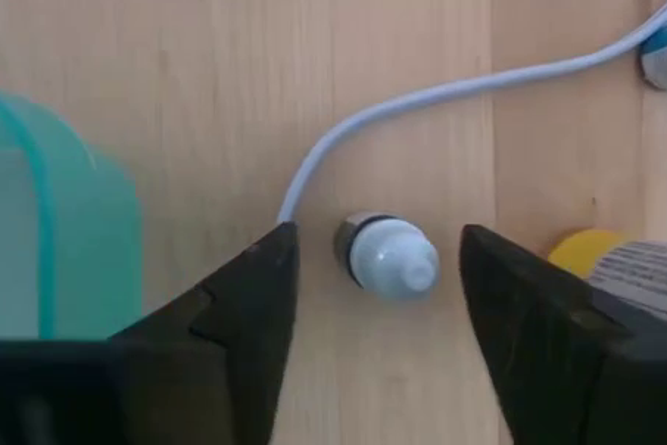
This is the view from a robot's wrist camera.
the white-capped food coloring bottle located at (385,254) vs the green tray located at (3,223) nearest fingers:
The white-capped food coloring bottle
